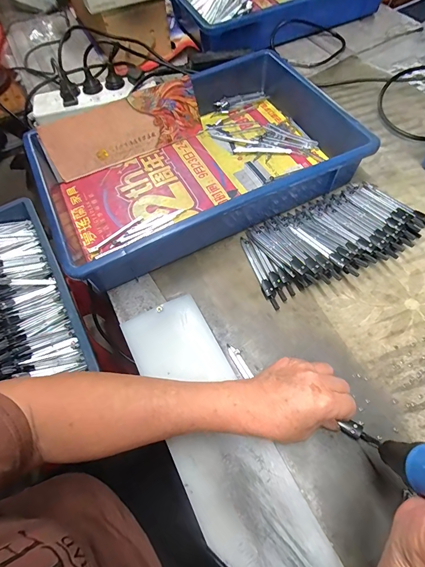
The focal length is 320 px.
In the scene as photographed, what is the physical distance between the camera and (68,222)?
46.6 centimetres

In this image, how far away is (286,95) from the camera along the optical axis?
1.778 feet

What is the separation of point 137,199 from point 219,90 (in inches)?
9.40

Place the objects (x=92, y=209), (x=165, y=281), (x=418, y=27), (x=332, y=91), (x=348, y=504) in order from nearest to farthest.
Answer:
(x=348, y=504) → (x=165, y=281) → (x=92, y=209) → (x=332, y=91) → (x=418, y=27)

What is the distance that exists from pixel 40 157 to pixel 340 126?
1.420ft

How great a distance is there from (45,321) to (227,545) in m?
0.417

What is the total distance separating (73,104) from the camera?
0.550 m

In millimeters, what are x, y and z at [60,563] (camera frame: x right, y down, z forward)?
(-105, 193, 222)

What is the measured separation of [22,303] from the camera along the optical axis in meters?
0.539

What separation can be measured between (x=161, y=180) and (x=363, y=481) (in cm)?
45.4

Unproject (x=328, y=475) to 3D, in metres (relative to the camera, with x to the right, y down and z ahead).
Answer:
(0.111, 0.184, 0.308)

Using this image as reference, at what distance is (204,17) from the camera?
2.021 feet

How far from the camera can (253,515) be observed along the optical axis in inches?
11.28

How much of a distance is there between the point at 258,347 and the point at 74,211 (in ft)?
1.079

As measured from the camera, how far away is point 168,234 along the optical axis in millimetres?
366

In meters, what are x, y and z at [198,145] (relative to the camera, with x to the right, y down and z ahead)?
(-0.023, -0.231, 0.535)

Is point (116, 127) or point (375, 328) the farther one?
point (116, 127)

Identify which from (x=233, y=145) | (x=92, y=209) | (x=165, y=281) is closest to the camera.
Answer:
(x=165, y=281)

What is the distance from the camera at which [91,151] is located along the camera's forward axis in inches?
19.37

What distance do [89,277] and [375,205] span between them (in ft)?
1.243

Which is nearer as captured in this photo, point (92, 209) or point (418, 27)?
point (92, 209)

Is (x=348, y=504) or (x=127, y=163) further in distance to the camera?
(x=127, y=163)

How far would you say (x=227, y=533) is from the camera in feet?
0.924
